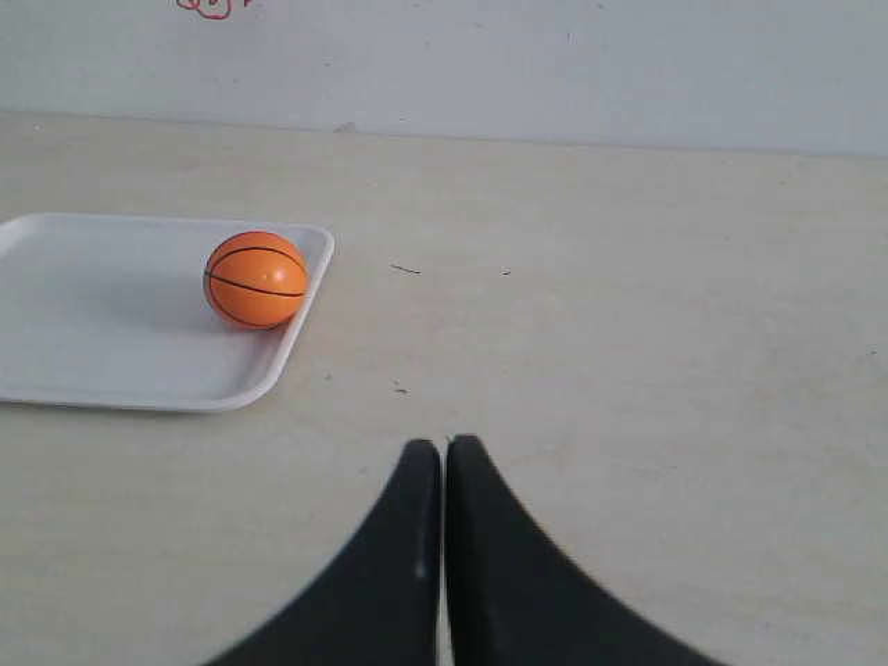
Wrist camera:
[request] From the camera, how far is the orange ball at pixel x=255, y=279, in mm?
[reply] 392
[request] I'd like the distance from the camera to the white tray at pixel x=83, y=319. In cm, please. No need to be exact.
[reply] 44
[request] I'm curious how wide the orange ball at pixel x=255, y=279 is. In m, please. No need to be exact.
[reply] 0.06
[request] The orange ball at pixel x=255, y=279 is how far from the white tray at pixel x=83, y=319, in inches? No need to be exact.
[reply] 5
